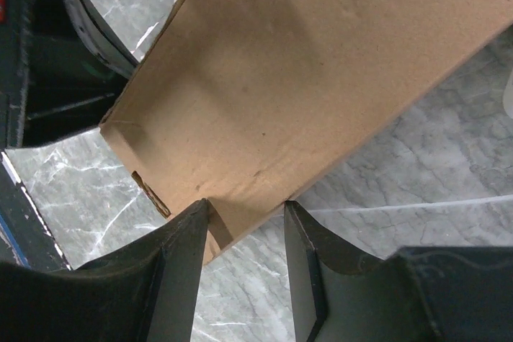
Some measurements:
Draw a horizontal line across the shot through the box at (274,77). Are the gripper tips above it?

no

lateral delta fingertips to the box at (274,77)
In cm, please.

1.2 right

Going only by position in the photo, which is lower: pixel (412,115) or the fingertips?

the fingertips

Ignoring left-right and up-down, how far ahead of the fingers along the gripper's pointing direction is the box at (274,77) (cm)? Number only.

2.3

